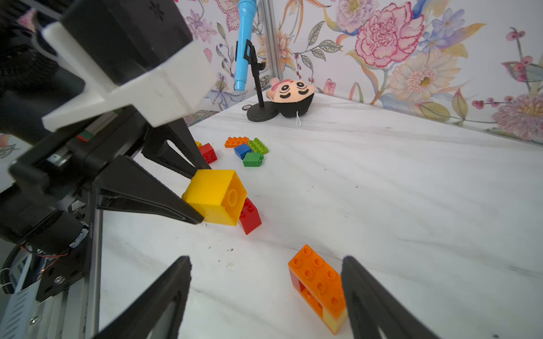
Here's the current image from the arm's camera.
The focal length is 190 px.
Question: How far does the camera sit from the spot at pixel (488, 291)? Roughly is fine.
Answer: 21cm

Question: How far does the camera sit from the spot at pixel (428, 215)? Roughly is fine.
Answer: 28cm

Question: How far does the camera sit from the spot at pixel (468, 313)? Roughly is fine.
Answer: 20cm

Question: How far does the camera sit from the spot at pixel (353, 196)? Roughly is fine.
Answer: 33cm

Question: How far does the camera sit from the spot at pixel (362, 13)? Roughly is fine.
Answer: 48cm

